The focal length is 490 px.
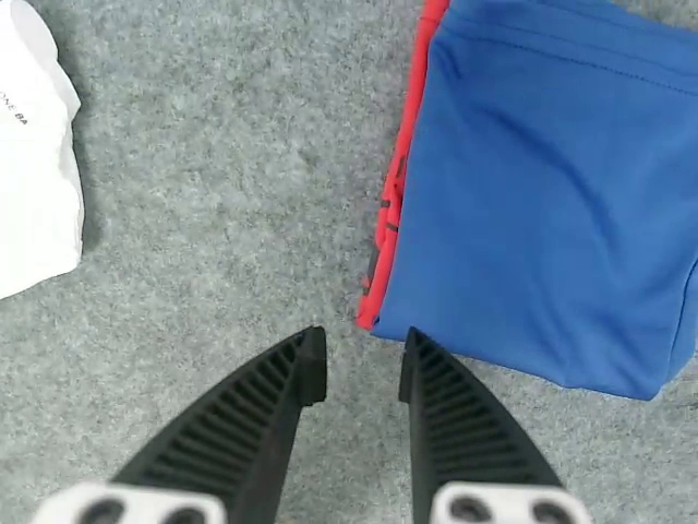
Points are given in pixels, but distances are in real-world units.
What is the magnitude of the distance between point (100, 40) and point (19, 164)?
0.241ft

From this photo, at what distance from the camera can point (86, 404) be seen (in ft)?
0.881

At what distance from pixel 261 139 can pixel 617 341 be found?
198mm

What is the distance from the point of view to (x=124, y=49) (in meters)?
0.244

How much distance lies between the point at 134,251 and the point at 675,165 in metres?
0.259

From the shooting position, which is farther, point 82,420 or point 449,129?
point 82,420

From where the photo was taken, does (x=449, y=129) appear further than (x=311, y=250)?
No

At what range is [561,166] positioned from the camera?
0.724 ft

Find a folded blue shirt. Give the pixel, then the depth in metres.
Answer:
[546, 185], 0.224 metres

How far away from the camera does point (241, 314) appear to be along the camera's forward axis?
26.4 cm

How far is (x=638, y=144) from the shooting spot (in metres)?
0.212

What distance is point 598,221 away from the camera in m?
0.223

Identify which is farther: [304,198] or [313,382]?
[304,198]

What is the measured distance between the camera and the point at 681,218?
214mm

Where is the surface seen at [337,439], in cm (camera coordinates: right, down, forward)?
(-1.2, 9.9, 27.6)

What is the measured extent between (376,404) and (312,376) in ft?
0.525

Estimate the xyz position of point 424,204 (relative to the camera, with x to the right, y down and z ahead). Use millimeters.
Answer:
(30, -27, 230)

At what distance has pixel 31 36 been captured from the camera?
23.5 centimetres

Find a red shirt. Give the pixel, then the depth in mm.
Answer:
(398, 185), 239 mm
